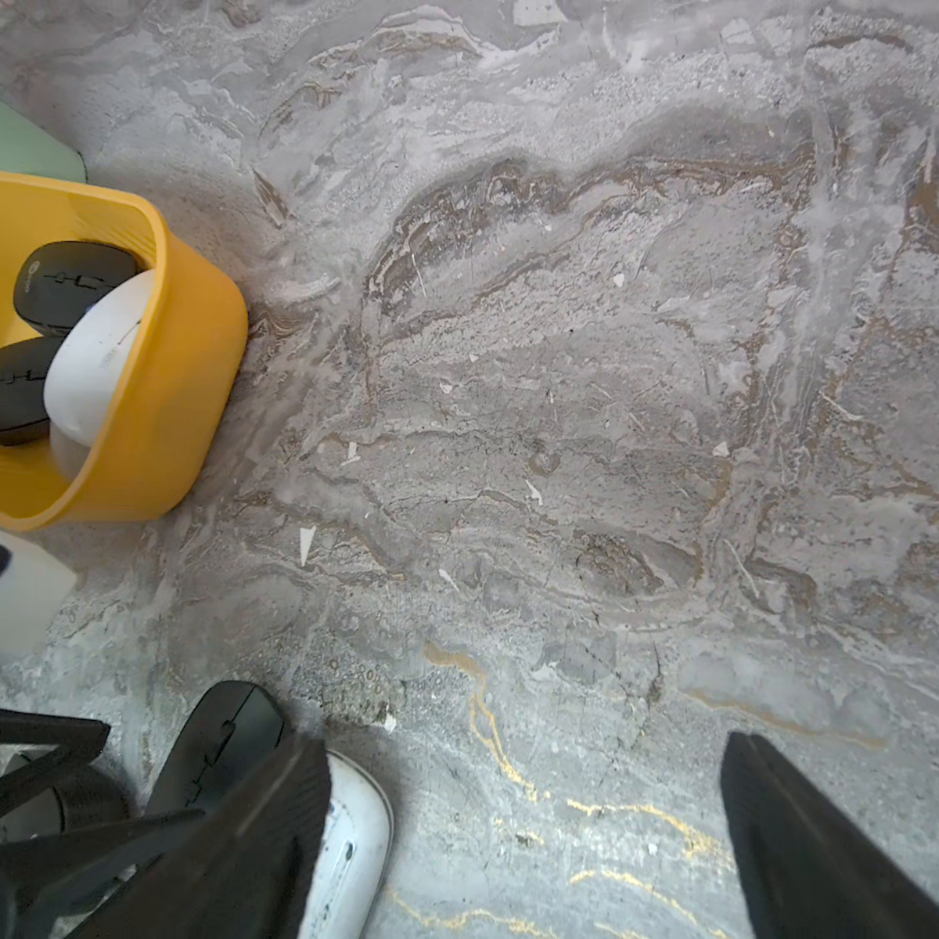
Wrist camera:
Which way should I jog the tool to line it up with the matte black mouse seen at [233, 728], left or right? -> left
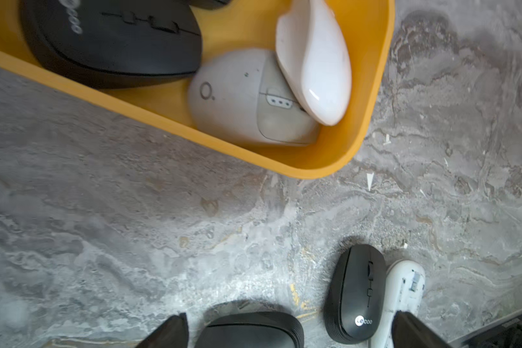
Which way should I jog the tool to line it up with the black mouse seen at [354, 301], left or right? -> right
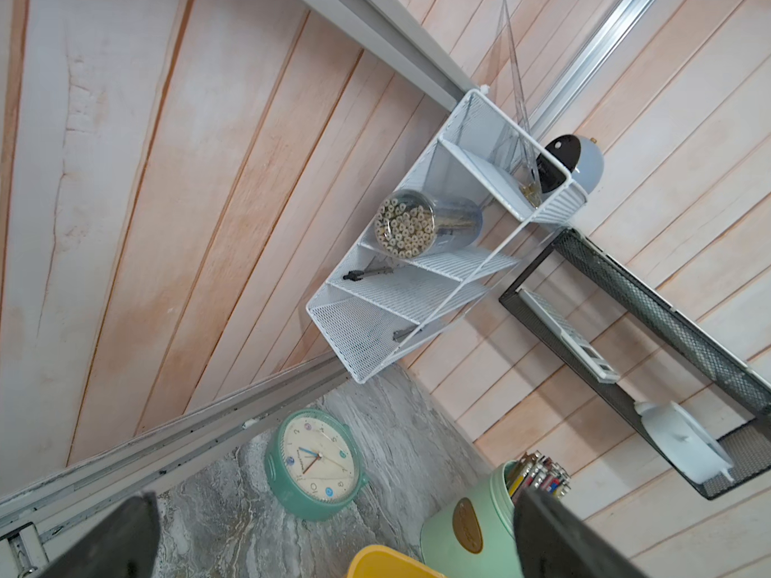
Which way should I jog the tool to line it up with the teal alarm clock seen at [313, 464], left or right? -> left
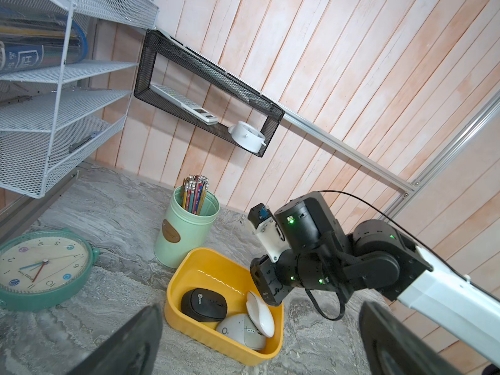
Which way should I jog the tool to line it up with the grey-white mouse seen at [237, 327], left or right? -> left
